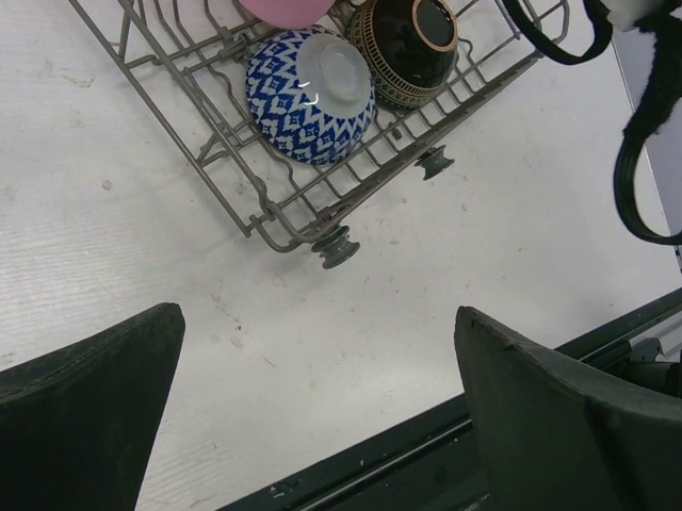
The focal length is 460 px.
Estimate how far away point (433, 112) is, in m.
0.49
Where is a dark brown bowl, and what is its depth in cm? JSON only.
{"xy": [403, 31], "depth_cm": 39.6}
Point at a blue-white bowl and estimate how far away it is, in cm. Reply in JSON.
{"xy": [308, 84], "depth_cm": 34.6}
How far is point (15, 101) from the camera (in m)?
0.30
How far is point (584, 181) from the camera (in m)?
0.60
